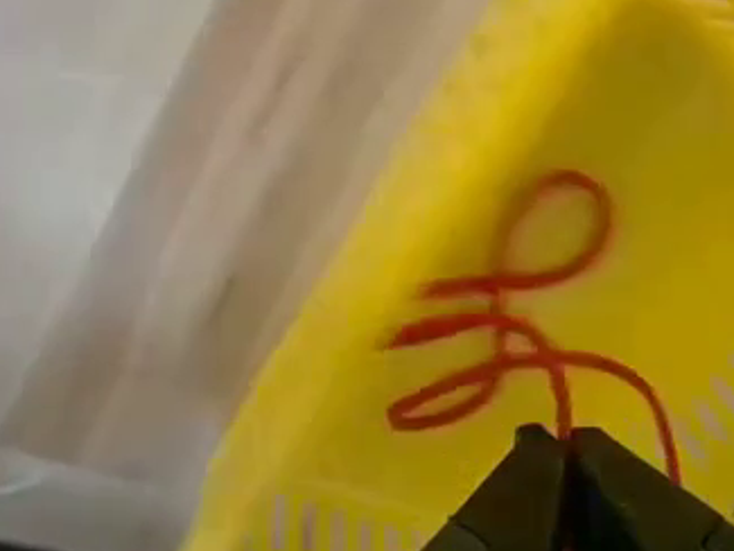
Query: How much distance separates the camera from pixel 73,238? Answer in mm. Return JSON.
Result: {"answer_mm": 139}
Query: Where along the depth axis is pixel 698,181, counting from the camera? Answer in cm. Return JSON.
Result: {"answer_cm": 13.7}
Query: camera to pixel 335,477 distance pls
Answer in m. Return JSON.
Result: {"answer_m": 0.173}
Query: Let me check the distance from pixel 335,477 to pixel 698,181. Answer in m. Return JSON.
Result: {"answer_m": 0.104}
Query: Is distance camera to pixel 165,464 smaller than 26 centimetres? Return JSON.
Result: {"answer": true}
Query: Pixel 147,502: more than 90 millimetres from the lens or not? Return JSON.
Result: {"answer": true}
